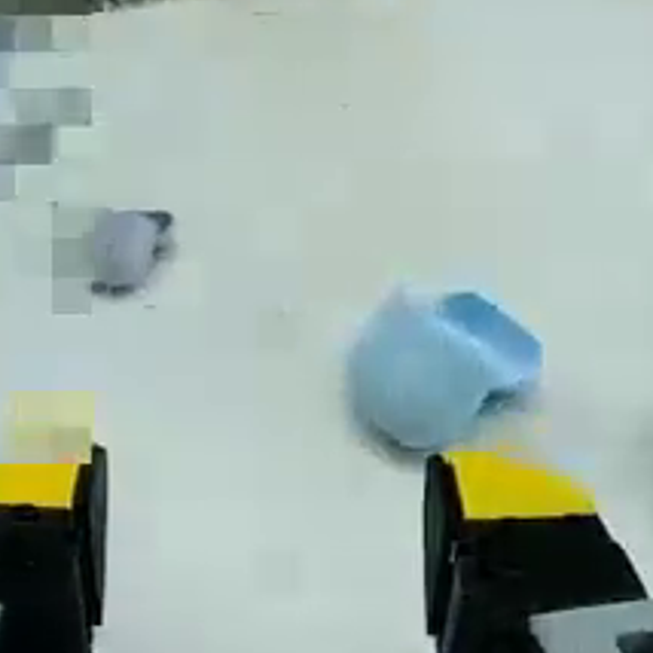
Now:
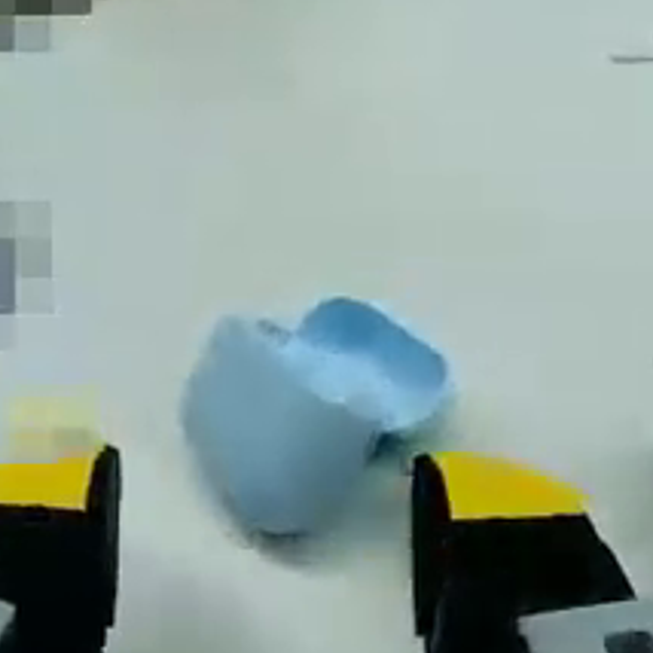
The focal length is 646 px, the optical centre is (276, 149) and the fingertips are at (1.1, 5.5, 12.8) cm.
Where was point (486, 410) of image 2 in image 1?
[562, 381]
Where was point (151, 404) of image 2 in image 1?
[285, 358]
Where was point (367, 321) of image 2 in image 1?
[486, 312]
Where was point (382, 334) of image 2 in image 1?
[497, 321]
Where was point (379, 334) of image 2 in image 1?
[495, 321]
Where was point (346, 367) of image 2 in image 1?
[469, 341]
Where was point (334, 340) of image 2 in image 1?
[461, 321]
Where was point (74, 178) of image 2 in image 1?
[193, 165]
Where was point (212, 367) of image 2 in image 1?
[374, 326]
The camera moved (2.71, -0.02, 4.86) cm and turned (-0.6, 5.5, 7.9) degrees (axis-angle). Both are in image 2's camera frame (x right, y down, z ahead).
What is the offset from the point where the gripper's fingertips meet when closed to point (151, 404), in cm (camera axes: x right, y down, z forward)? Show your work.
In image 1: (285, 358)
Lens distortion: too large to triangulate
Depth ≈ 17.2 cm
Right of the camera ≈ -3.6 cm
Down from the camera ≈ 7.3 cm
From the fingertips = (right, down, depth) − fingertips = (-3.6, 7.3, 17.2) − (1.1, 5.5, 12.8) = (-4.7, 1.8, 4.4) cm
Between the fingers? no
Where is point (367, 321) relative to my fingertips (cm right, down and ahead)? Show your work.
In image 1: (486, 312)
Lens distortion: too large to triangulate
Depth ≈ 13.8 cm
Right of the camera = (x − centre x) × depth ÷ focal length = (367 − 276) × 13.8 ÷ 646 = 1.9 cm
Down from the camera = (y − centre y) × depth ÷ focal length = (321 − 149) × 13.8 ÷ 646 = 3.7 cm
From the fingertips = (right, down, depth) − fingertips = (1.9, 3.7, 13.8) − (1.1, 5.5, 12.8) = (0.8, -1.8, 1.0) cm
Between the fingers? maybe
